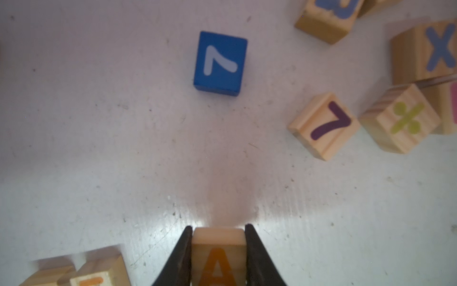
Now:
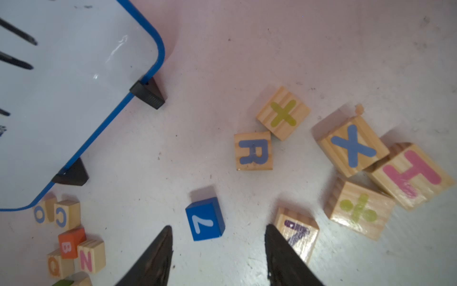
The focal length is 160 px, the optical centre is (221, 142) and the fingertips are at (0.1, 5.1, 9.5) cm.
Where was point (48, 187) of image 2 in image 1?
out of view
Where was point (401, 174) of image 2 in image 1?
out of view
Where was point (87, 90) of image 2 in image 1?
out of view
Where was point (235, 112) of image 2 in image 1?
out of view
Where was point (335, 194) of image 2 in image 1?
[388, 99]
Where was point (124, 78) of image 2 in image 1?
out of view
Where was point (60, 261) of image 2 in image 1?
out of view
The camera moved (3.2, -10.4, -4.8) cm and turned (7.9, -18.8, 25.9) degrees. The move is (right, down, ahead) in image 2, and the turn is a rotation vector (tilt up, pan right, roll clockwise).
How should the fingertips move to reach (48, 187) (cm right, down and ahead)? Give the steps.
Same point in image 1: out of view, so can't triangulate
Depth ≈ 21.0 cm
Right of the camera ≈ -22.8 cm
Down from the camera ≈ 5.5 cm
Offset = (right, down, depth) − fingertips = (-22.8, 5.5, 21.0) − (0.1, 5.1, 9.5) = (-22.9, 0.4, 11.5) cm
Between the fingers? no
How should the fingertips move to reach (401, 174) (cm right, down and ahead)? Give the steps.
Same point in image 1: out of view, so can't triangulate
Depth ≈ 10.5 cm
Right of the camera ≈ 11.9 cm
Down from the camera ≈ 1.9 cm
Offset = (right, down, depth) − fingertips = (11.9, 1.9, 10.5) − (0.1, 5.1, 9.5) = (11.8, -3.2, 1.0) cm
Between the fingers? no
